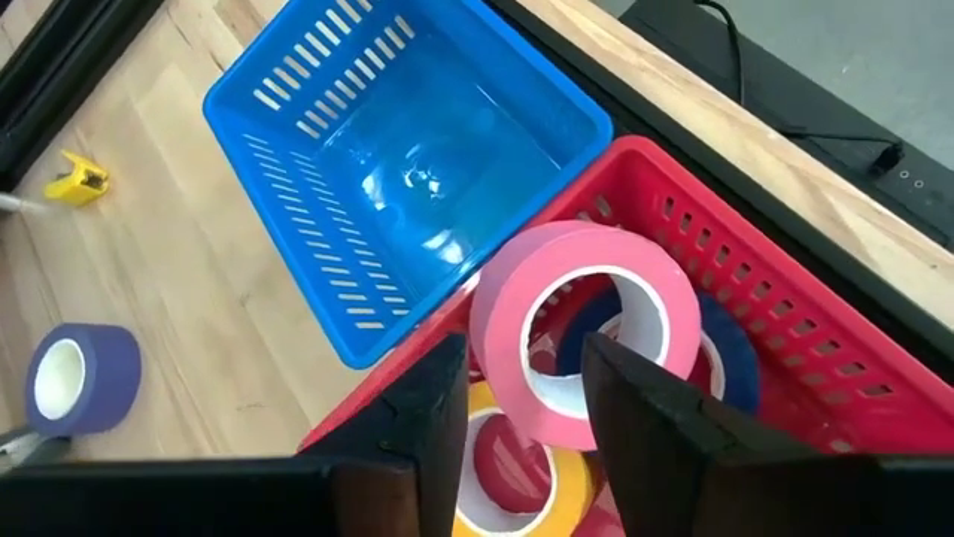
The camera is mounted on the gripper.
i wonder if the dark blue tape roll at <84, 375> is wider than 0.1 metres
No
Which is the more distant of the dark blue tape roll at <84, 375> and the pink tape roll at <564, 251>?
Comparing the dark blue tape roll at <84, 375> with the pink tape roll at <564, 251>, the object at greater depth is the dark blue tape roll.
